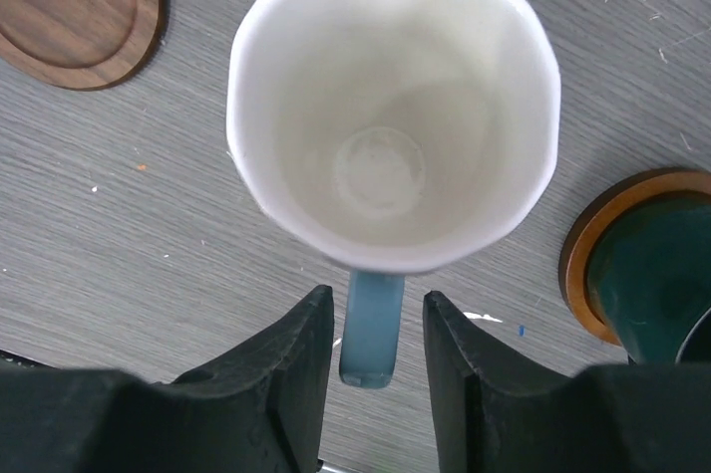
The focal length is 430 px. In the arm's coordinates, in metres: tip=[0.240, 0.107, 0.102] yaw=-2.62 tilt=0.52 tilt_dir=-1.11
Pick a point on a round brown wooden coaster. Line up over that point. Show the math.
Round brown wooden coaster: pixel (653, 183)
Going straight down, the gripper lands at: (377, 296)
Gap right in the image: about 0.147 m
Gap up in the image: about 0.021 m
Image right, in the arm's axes = (cos(yaw), sin(yaw)) = (cos(-2.62), sin(-2.62)) = (-0.867, -0.498)
Image up, in the arm's axes = (-sin(yaw), cos(yaw)) = (0.498, -0.867)
Move = gap right * image right + gap up * image up = 0.147 * (-0.867, -0.498) + 0.021 * (0.498, -0.867) = (-0.117, -0.091) m
Target = tip + move = (0.240, 0.107) + (-0.117, -0.091) = (0.123, 0.016) m
Distance to move = sqrt((-0.117)^2 + (-0.091)^2) = 0.148 m
Lined up already (within 0.02 m)? 0.148 >= 0.02, so no
